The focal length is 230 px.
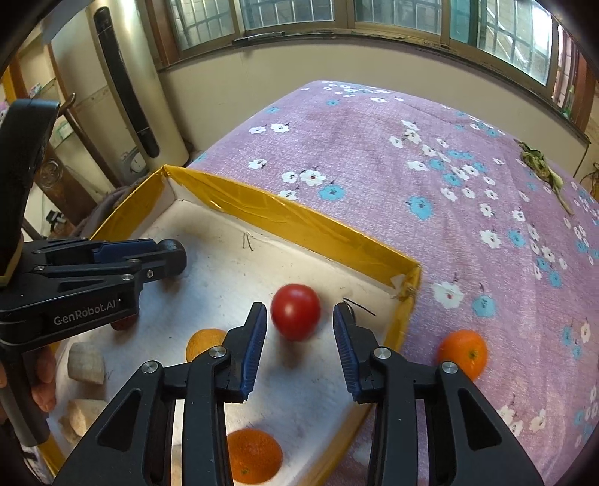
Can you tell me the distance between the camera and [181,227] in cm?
19.0

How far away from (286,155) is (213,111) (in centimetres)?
150.9

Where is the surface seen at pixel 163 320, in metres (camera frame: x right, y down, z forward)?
(-0.099, 0.052, 0.143)

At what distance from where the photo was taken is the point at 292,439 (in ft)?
0.325

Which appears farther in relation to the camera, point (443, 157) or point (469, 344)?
point (443, 157)

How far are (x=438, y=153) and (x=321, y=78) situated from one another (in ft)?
3.282

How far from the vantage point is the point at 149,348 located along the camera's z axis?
0.428 feet

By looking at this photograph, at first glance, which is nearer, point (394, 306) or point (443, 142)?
point (394, 306)

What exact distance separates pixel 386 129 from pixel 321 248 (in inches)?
8.59

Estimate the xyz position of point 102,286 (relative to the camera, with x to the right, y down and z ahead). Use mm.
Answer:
(-86, 16, 73)

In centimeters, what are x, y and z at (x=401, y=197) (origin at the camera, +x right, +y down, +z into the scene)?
(9.6, -4.8, 19.5)

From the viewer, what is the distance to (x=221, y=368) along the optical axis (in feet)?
0.232

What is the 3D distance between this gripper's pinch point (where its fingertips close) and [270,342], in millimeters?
28

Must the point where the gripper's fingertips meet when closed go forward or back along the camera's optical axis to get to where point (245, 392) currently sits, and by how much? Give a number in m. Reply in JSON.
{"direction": "back", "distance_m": 0.064}

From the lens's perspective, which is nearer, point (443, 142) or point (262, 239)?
point (262, 239)

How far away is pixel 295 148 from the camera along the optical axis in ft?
0.834

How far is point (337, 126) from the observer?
0.272 metres

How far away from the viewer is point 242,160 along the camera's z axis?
24.6 centimetres

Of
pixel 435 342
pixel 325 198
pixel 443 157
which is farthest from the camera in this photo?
pixel 443 157

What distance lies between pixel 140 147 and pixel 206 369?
6.193ft

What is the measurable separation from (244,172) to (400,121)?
0.751ft

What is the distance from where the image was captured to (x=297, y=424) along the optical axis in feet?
0.343

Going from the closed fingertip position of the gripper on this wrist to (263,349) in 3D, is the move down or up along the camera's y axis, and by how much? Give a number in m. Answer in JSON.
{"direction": "down", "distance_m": 0.025}

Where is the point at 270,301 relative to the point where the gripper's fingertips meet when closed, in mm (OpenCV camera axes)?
(-19, -2, 20)

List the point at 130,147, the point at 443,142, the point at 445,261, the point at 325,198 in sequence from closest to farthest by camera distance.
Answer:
the point at 445,261 < the point at 325,198 < the point at 443,142 < the point at 130,147

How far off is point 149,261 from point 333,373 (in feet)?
0.446

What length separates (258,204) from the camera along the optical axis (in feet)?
0.512
